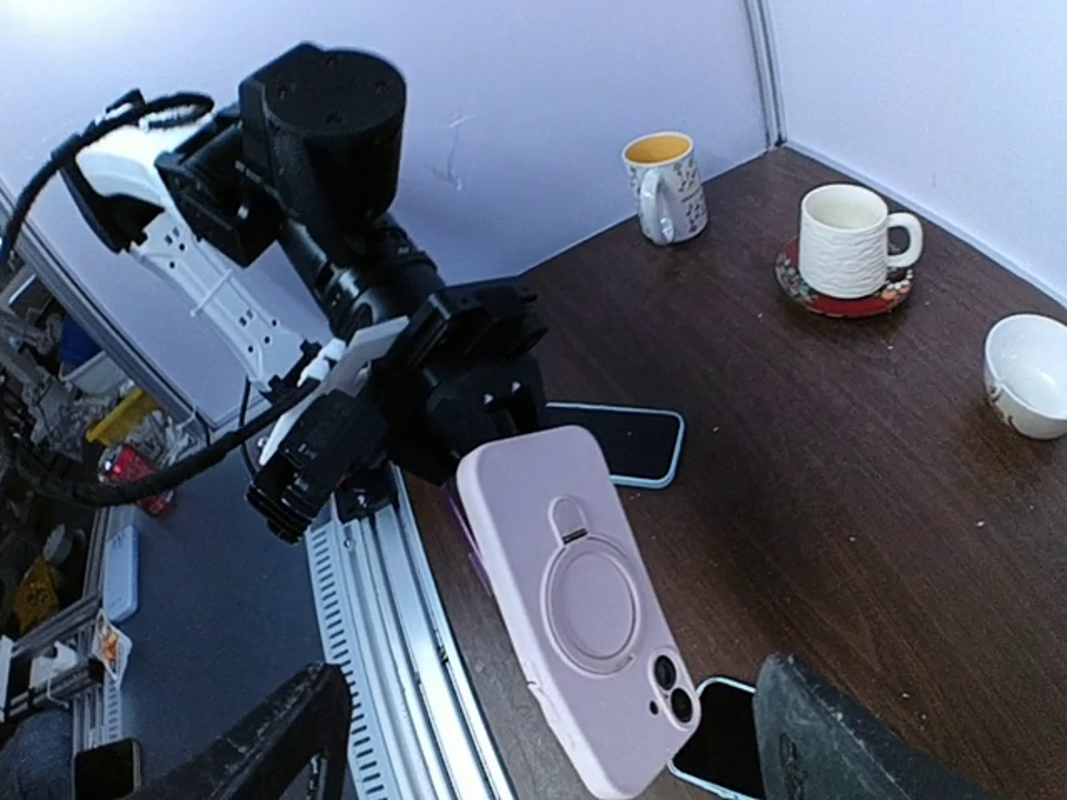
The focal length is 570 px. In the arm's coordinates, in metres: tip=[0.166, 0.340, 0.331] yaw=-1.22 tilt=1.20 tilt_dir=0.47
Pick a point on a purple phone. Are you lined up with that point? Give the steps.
Purple phone: at (609, 682)
Going straight down, the gripper lands at: (657, 766)
Error right in the picture ≈ -0.012 m
Error up in the picture ≈ 0.033 m
Picture right, in the arm's axes = (cos(yaw), sin(yaw)) = (cos(-1.22), sin(-1.22)) = (0.344, -0.939)
Picture up, in the arm's axes = (-sin(yaw), cos(yaw)) = (0.939, 0.344)
Move = error right × picture right + error up × picture up = -0.012 × (0.344, -0.939) + 0.033 × (0.939, 0.344) = (0.027, 0.023) m
Target = tip + move = (0.166, 0.340) + (0.027, 0.023) = (0.193, 0.363) m
Distance to move = √(0.027² + 0.023²) = 0.035 m
Lined up (within 0.02 m)? 0.035 ≥ 0.02, so no
